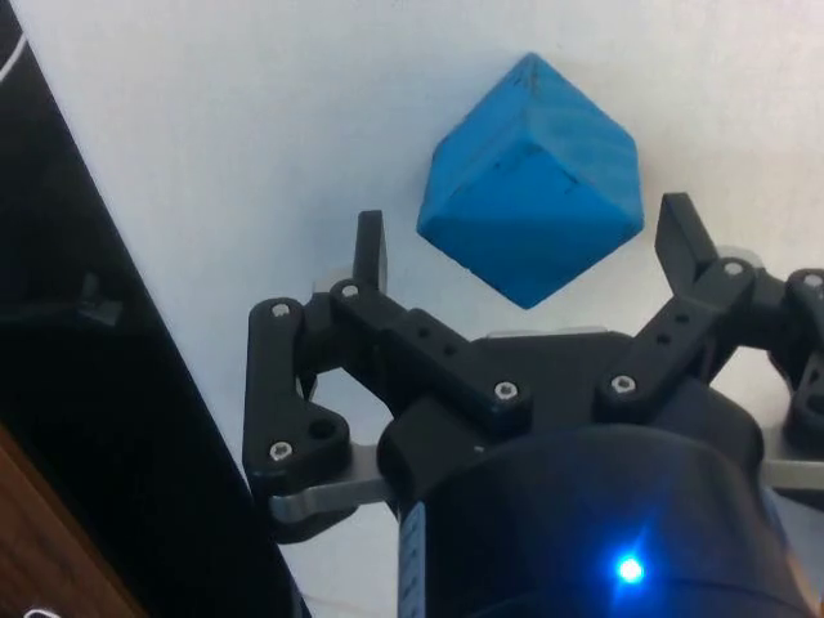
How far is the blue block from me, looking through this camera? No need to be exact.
8 inches from the camera.
